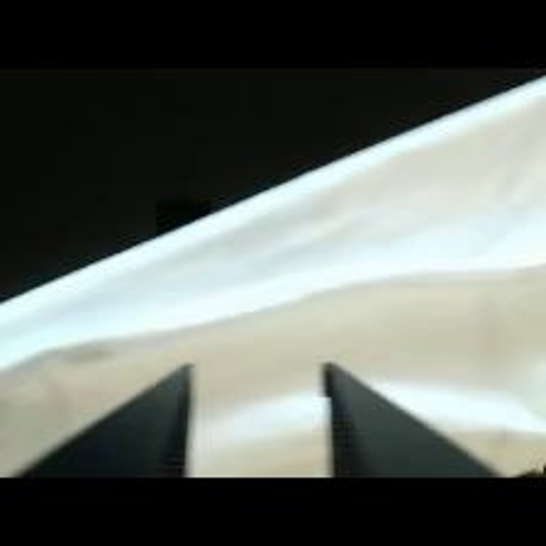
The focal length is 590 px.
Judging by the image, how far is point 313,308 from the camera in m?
0.262

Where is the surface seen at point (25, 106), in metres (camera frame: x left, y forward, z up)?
(0.094, 0.242, 0.073)

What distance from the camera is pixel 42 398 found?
252mm

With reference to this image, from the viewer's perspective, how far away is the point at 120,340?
25.4cm

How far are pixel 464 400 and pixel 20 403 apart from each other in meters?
0.200

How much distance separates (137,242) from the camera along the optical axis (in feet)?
0.828

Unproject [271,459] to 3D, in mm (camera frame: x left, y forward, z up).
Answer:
(-8, 265, -80)

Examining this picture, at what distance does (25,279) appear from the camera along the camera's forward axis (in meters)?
0.249

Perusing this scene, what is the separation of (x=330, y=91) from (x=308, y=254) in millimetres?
72

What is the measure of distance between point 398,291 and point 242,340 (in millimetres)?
75

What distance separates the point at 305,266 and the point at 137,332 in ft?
0.260

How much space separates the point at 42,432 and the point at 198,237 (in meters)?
0.106

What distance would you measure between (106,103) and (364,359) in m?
0.159

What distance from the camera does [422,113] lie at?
26.4 centimetres

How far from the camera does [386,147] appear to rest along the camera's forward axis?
0.856 feet

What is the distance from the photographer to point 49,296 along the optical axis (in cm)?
25.0

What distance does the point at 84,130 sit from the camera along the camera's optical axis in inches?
9.65

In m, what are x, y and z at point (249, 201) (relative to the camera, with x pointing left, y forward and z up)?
(0.002, 0.256, 0.036)
